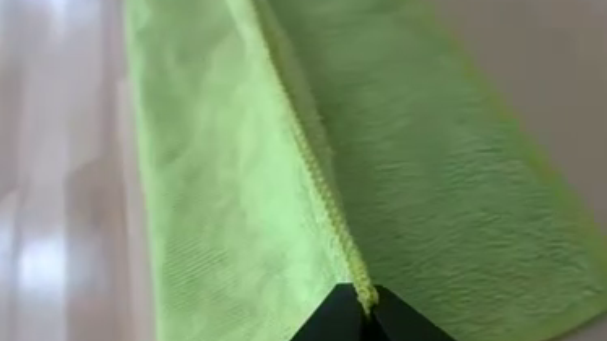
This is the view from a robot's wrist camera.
How far is the spot at pixel <279, 328> away from the spot at pixel <525, 200>? Report lengths in m.
0.094
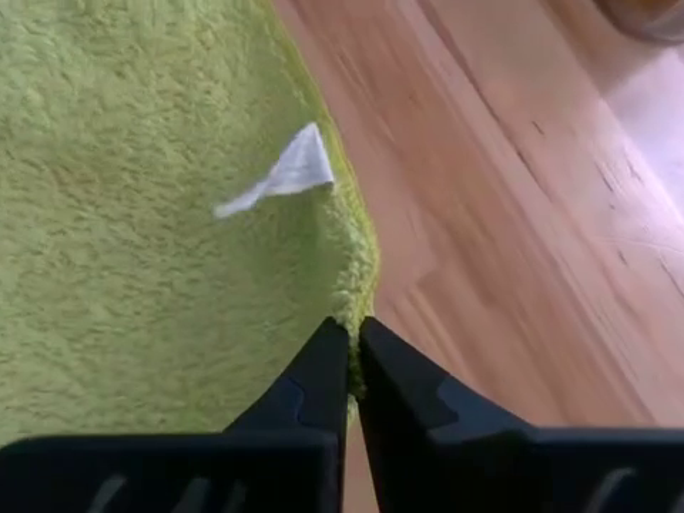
How far is the spot at pixel <124, 195> away from the spot at pixel <422, 151>? Report lengths in m.
0.099
